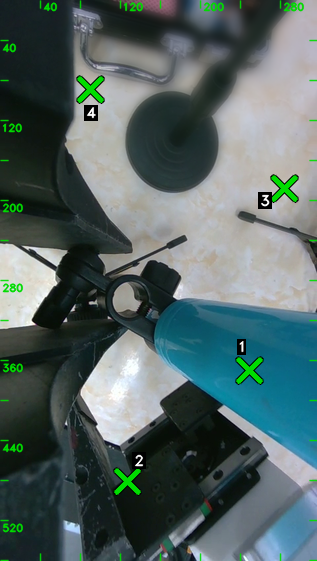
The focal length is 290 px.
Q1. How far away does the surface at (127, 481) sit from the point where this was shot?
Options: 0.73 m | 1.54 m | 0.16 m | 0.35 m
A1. 0.16 m

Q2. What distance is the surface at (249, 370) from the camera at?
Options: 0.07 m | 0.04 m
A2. 0.07 m

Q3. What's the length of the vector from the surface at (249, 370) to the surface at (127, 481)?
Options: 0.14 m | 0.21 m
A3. 0.14 m

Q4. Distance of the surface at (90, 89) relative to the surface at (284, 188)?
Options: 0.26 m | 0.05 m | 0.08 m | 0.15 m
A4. 0.26 m

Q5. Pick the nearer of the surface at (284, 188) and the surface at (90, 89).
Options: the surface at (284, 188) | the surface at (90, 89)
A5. the surface at (90, 89)

